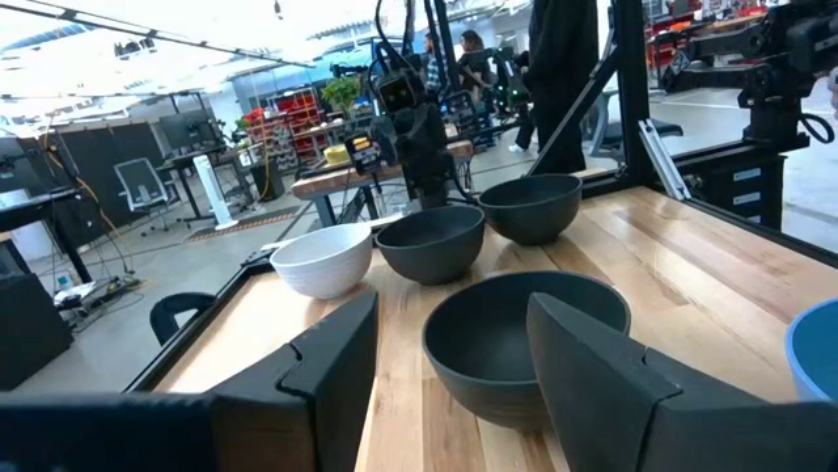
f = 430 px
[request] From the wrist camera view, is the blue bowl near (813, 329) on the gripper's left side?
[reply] No.
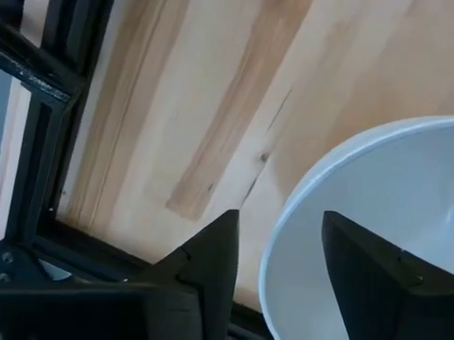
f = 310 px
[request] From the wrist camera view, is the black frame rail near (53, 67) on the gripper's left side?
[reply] Yes.
